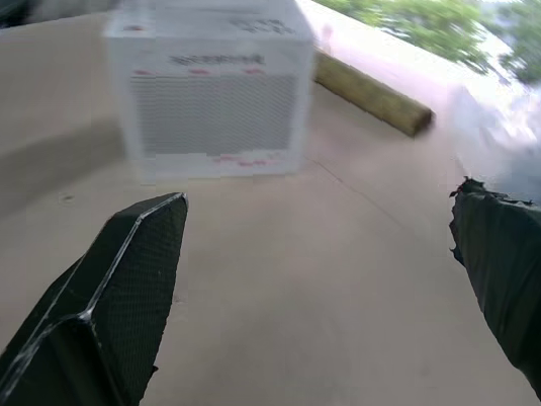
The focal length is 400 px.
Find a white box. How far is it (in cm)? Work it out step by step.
Location: (211, 67)
Endpoints: (114, 86), (312, 72)
Apparent size = √((312 − 114)² + (86 − 72)²) = 198 px
True size ≈ 18.3 cm
Depth = focal length × true size / apparent size = 400 × 18.3 / 198 = 37.0 cm
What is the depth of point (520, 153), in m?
0.40
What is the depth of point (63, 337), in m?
0.06
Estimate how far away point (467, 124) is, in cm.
45.2
